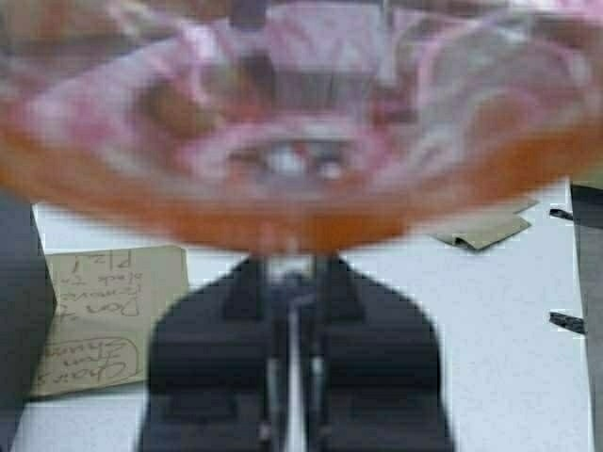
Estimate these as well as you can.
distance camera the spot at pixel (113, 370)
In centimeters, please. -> 68.5 cm
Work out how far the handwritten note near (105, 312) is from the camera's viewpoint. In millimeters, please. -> 785 mm
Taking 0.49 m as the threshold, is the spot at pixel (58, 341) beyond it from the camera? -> yes
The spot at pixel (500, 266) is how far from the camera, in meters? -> 0.962 m
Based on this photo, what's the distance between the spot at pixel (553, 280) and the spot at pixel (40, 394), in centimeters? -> 72.3 cm
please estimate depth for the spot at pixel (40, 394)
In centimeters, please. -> 65.5 cm
